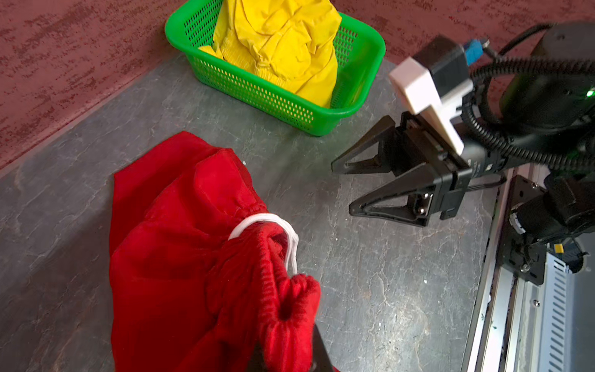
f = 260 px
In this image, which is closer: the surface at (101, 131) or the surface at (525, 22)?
The surface at (101, 131) is closer to the camera.
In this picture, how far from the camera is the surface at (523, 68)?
20.2 centimetres.
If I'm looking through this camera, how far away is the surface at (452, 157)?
It's roughly 23.9 centimetres from the lens.
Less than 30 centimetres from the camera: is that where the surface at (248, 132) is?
No
